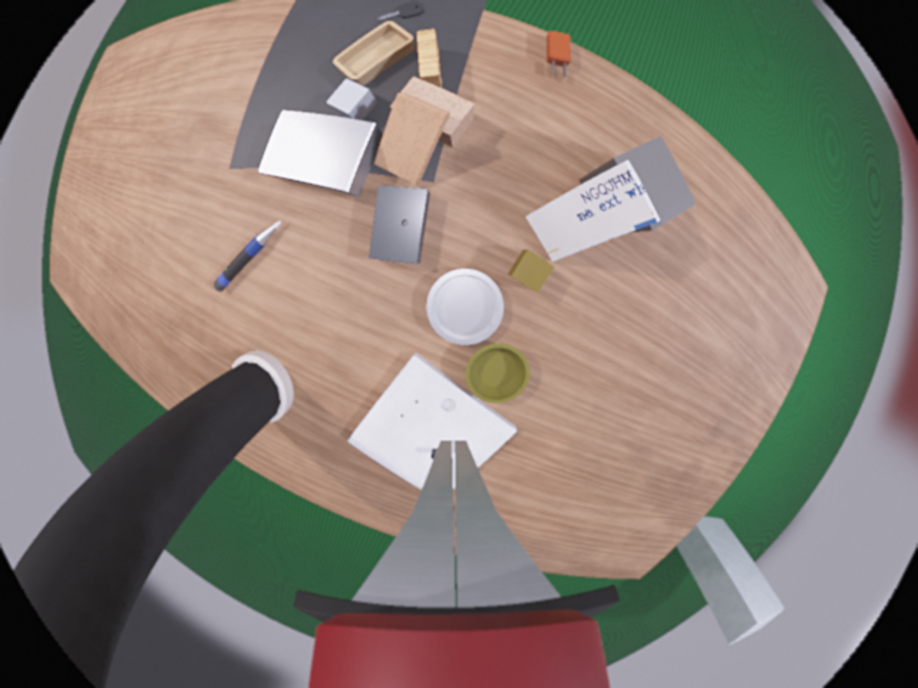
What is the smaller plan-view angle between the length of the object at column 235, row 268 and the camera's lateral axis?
31°

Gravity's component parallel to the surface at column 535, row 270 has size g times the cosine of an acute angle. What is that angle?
90°

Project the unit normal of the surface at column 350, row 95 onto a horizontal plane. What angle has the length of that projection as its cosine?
89°

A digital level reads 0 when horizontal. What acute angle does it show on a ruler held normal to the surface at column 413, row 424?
90°

